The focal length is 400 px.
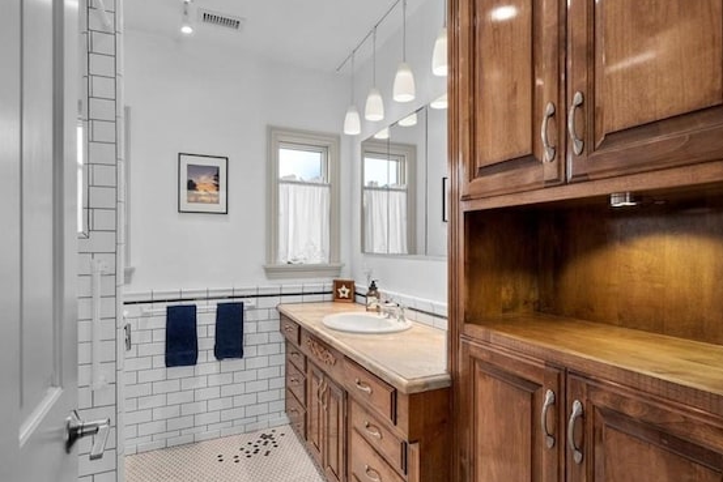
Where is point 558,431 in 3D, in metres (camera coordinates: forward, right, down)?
(1.02, 0.50, 0.49)

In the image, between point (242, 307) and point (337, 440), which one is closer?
point (337, 440)

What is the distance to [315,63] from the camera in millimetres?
3131

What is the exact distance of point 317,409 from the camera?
7.65 ft

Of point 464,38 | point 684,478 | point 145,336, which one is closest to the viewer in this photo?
point 684,478

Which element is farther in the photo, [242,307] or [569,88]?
[242,307]

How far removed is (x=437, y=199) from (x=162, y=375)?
2181 millimetres

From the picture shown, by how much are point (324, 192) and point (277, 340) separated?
1.22 metres

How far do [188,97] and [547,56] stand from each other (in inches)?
99.1

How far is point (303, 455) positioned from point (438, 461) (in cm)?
153

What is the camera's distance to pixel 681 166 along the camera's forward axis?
0.79 meters

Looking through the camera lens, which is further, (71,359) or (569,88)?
(569,88)

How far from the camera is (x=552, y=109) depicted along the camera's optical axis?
1.06 metres

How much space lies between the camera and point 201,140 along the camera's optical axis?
2.89 meters

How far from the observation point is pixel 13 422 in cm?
49

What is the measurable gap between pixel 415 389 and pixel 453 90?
1.03m

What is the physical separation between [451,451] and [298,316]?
1.41 meters

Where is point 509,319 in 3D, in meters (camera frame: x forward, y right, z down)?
(1.42, 0.52, 0.28)

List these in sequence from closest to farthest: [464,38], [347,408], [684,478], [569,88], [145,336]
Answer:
[684,478], [569,88], [464,38], [347,408], [145,336]

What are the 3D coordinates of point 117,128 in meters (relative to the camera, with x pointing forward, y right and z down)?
(1.56, -0.95, -0.43)

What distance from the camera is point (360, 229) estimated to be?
3.18m

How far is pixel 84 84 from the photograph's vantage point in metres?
1.50

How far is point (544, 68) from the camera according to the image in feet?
3.56
